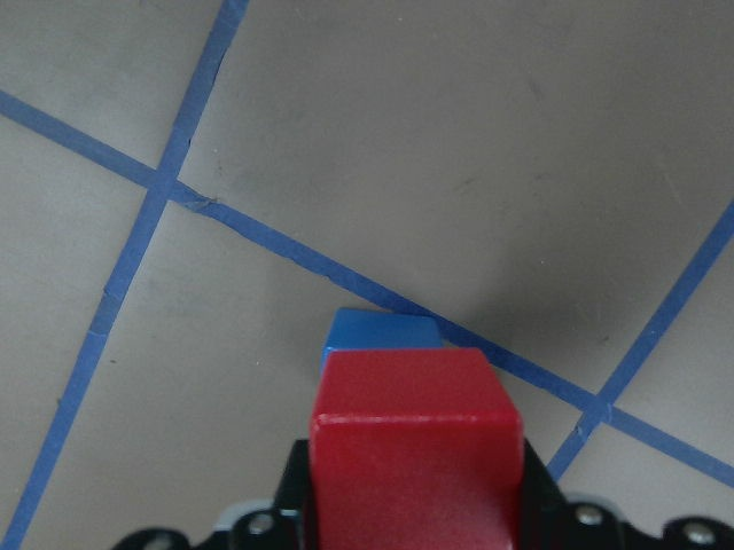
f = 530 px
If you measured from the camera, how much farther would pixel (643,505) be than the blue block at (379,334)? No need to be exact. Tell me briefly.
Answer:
Pixel (643,505) sits 5 cm further back.
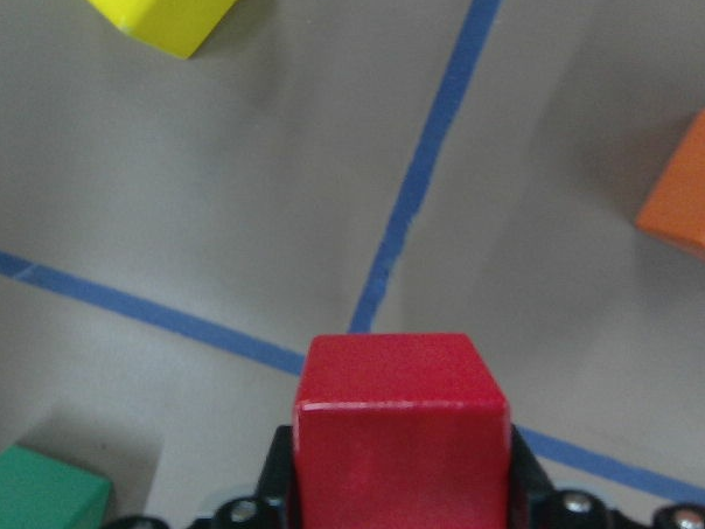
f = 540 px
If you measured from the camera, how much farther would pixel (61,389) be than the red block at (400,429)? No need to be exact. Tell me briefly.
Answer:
Pixel (61,389) sits 13 cm further back.
